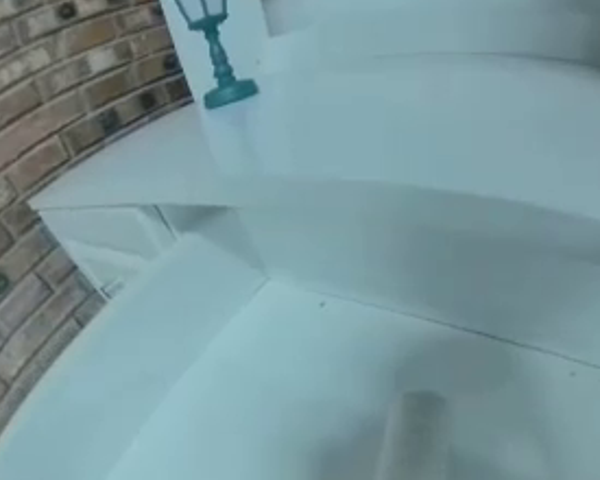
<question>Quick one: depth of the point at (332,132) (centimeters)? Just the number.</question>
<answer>22.3</answer>
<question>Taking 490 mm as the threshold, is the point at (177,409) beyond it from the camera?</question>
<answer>No.</answer>
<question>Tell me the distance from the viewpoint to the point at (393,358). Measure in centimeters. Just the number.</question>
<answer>19.9</answer>
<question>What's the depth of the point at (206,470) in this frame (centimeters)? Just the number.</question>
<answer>17.6</answer>
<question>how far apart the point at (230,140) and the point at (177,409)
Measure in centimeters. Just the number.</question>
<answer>20.8</answer>
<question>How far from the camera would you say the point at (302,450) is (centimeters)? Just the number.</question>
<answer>16.7</answer>
